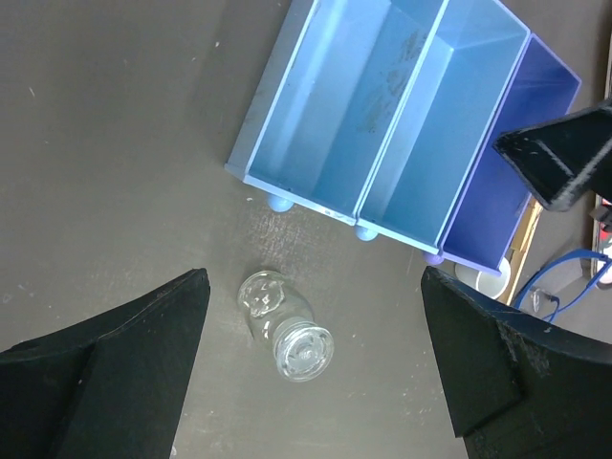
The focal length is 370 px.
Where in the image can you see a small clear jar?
(287, 327)

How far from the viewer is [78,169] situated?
0.23 m

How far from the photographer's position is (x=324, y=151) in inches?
11.52

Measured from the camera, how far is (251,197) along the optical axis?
0.924ft

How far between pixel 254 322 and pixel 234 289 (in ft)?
0.14

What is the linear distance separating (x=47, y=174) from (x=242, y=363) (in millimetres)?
201

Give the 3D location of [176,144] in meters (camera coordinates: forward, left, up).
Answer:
(0.251, 0.091, 0.057)

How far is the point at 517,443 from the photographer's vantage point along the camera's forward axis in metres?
0.08

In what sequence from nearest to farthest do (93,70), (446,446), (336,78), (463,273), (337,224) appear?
(93,70), (336,78), (337,224), (463,273), (446,446)

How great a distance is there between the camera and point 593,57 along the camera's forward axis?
0.39 m

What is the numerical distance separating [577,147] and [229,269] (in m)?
0.25

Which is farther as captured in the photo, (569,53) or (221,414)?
(569,53)

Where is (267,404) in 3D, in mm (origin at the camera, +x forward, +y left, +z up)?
(336, 40, -158)

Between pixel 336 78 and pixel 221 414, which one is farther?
pixel 221 414

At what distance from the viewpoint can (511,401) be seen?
0.263 ft

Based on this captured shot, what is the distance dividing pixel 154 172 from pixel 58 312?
113mm

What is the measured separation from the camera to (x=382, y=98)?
249 millimetres

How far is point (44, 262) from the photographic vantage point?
23.7cm
